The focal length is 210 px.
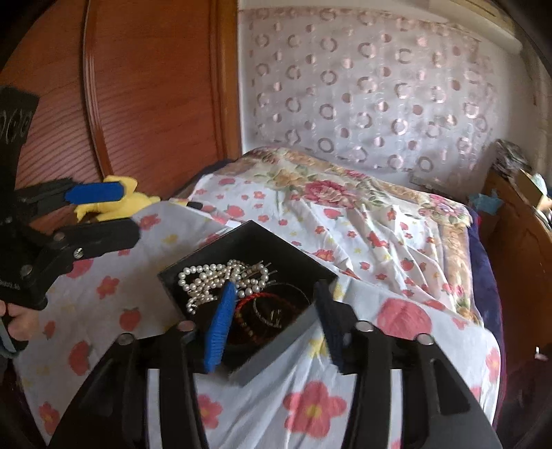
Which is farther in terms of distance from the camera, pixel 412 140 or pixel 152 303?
pixel 412 140

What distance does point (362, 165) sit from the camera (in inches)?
68.76

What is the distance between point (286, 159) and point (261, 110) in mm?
1074

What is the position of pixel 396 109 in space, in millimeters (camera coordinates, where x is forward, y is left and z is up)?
(1299, -991, 1005)

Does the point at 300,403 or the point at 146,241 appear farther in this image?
the point at 146,241

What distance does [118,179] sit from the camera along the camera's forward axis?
0.493m

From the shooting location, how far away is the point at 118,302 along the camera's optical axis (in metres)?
0.215

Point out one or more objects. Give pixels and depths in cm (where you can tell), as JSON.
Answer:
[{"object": "thin ring-like band", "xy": [267, 312]}, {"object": "wooden panel", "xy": [155, 86], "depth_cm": 64.4}]

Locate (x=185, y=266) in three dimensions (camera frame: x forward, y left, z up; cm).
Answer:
(20.8, 9.4, -3.4)

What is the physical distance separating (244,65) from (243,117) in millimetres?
585

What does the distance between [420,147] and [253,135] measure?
1.636m

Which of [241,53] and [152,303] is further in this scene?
[241,53]

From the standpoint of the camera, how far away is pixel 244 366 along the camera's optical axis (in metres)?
0.126

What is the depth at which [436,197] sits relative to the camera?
0.921 m

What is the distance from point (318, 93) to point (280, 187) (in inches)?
46.75

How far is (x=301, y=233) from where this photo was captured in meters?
0.724

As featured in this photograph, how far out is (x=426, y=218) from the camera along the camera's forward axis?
0.812 metres

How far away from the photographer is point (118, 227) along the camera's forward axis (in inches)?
3.64
